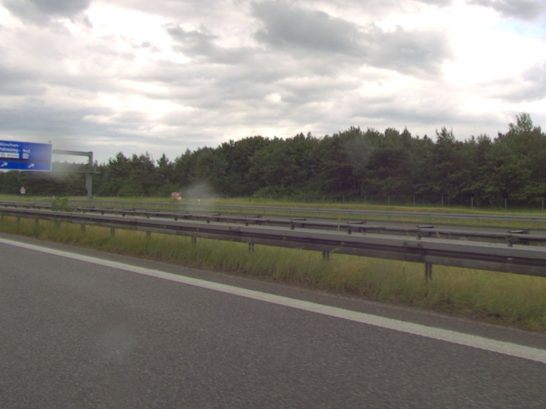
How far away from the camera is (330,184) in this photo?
66.5 meters

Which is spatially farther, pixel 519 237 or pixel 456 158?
pixel 456 158

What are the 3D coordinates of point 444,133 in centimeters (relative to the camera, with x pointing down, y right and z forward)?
(-778, 1938, 5487)

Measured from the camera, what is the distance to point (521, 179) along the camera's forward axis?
156 ft

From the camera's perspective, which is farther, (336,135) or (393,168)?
(336,135)

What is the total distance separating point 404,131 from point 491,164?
25234mm

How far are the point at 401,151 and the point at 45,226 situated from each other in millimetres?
46238

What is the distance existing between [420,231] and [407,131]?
2633 inches

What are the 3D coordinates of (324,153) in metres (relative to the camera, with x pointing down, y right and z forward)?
(-7.53, 8.01, 76.41)

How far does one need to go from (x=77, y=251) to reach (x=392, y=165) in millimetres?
50173

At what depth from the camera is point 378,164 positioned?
61207 millimetres

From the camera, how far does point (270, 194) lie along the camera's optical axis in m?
78.7

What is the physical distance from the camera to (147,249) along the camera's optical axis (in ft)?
37.7

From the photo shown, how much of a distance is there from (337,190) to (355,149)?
6.89 metres

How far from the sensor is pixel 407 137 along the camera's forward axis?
73797mm

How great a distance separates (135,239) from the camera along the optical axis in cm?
1323

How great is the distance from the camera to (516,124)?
65.7 m

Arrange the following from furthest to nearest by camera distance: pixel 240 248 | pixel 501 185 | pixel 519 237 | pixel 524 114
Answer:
pixel 524 114
pixel 501 185
pixel 240 248
pixel 519 237

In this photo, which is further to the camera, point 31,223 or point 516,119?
point 516,119

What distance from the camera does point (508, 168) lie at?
47817mm

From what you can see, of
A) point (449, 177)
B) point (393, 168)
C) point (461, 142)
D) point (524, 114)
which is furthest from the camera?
point (461, 142)

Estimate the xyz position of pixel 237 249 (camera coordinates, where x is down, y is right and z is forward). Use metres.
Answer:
(0.95, -0.73, 11.24)

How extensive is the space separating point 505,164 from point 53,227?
4463 centimetres
